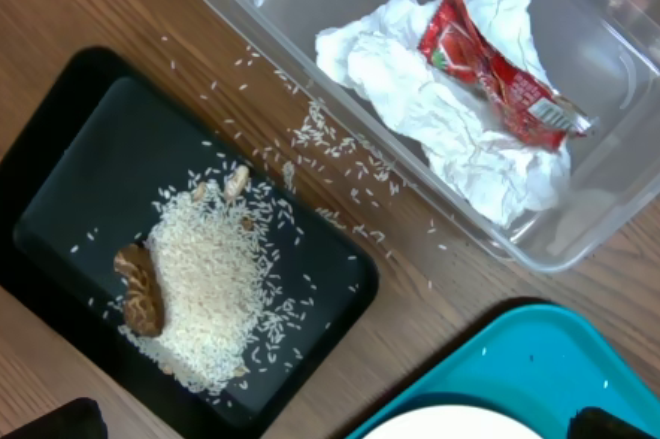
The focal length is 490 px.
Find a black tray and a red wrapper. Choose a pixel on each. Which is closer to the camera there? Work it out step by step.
Black tray: at (109, 147), depth ≈ 37.5 cm
Red wrapper: at (541, 117), depth ≈ 29.9 cm
Comparison: 29.9 < 37.5
Closer: red wrapper
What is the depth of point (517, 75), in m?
0.309
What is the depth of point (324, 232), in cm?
36.5
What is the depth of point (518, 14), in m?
0.310
